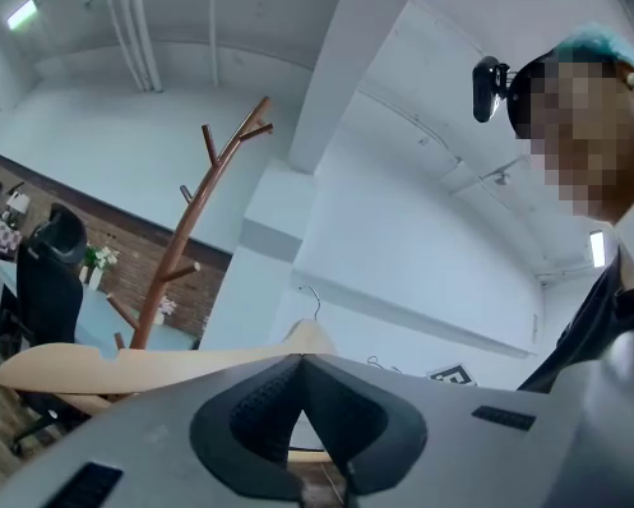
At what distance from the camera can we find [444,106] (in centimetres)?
149.4

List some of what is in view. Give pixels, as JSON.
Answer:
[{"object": "hanger", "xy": [139, 366]}]

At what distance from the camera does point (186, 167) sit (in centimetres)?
129.1

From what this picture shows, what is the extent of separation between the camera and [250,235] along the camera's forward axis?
3.923 ft

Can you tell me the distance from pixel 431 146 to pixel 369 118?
2.351 ft

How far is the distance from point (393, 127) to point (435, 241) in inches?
48.95

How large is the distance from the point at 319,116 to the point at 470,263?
224.2cm

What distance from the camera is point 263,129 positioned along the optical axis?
0.426 meters

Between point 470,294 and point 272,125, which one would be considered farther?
point 470,294

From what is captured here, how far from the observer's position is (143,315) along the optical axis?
27.4 centimetres

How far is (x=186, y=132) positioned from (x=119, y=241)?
1.124m

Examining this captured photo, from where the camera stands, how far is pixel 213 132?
1.432 m

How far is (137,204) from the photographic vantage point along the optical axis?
1.104 m

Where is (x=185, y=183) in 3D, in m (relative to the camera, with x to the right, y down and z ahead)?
(-1.015, -0.570, 1.265)

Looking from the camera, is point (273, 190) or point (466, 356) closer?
point (273, 190)

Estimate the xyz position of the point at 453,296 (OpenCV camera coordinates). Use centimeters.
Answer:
(142.8, 43.0, 179.2)

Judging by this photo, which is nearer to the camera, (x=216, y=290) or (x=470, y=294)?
(x=216, y=290)

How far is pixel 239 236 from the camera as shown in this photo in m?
1.205
